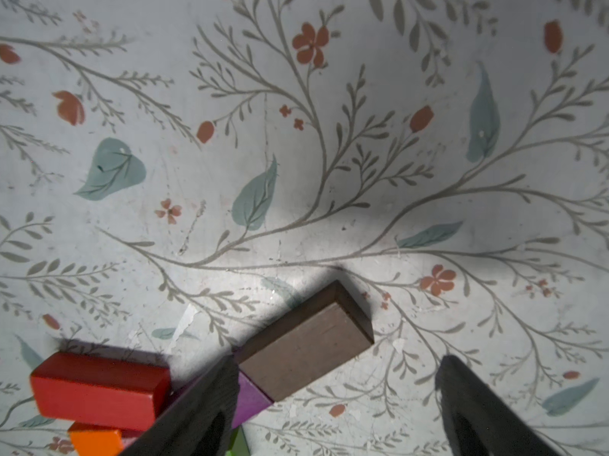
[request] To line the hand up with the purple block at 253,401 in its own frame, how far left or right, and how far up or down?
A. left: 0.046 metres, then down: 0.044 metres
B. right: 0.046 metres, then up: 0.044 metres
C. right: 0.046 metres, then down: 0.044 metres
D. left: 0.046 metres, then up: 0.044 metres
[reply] A
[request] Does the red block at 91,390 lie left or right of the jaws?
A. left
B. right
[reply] A
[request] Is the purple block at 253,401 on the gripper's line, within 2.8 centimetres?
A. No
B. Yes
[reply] A
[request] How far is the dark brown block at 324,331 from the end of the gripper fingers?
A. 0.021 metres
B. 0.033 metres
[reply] A
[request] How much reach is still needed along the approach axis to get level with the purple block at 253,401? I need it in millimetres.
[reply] 15 millimetres
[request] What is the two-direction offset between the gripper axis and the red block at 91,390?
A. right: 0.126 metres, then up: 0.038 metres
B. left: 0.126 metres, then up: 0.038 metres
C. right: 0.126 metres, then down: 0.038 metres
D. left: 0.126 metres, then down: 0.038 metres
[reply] D
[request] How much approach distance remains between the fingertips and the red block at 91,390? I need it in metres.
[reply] 0.015 metres
